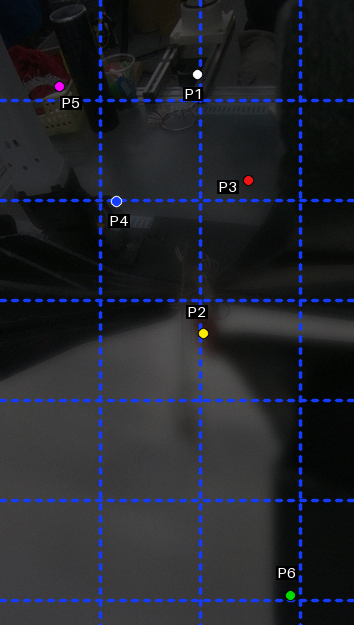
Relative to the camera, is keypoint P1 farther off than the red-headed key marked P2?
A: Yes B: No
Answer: A: Yes
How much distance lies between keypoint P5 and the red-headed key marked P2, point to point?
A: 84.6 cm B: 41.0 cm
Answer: A: 84.6 cm
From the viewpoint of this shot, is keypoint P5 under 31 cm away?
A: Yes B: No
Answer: B: No
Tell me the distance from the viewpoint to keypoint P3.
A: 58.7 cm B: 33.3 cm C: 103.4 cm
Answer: A: 58.7 cm
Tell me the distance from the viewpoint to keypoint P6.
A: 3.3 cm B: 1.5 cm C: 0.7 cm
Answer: A: 3.3 cm
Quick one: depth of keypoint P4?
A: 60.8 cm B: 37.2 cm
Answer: A: 60.8 cm
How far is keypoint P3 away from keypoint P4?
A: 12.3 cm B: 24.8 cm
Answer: B: 24.8 cm
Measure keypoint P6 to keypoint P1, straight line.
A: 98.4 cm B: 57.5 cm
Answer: A: 98.4 cm
